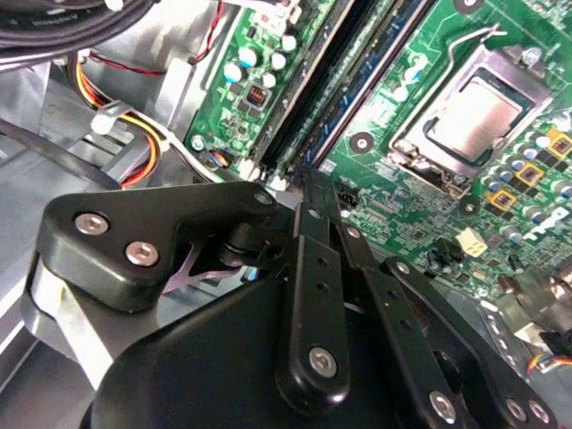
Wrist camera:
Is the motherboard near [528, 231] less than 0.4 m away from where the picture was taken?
yes
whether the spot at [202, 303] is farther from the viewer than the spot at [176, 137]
yes
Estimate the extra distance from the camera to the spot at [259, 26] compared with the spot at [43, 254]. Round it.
0.08 m
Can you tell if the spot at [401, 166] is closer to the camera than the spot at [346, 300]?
no
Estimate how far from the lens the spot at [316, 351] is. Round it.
0.07 m
